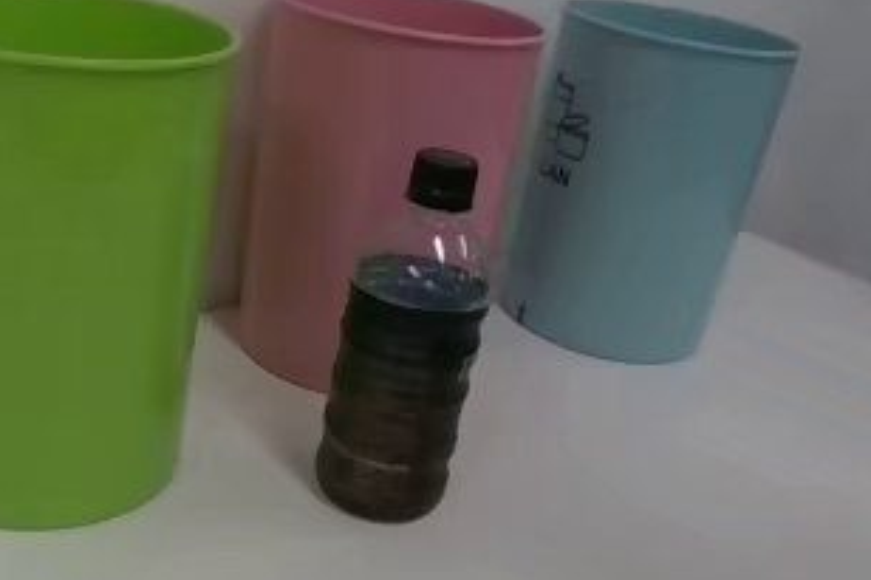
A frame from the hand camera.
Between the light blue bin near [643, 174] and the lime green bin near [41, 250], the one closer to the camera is the lime green bin.
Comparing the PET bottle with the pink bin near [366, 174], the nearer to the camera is the PET bottle.
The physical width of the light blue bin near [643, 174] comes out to 144 mm.
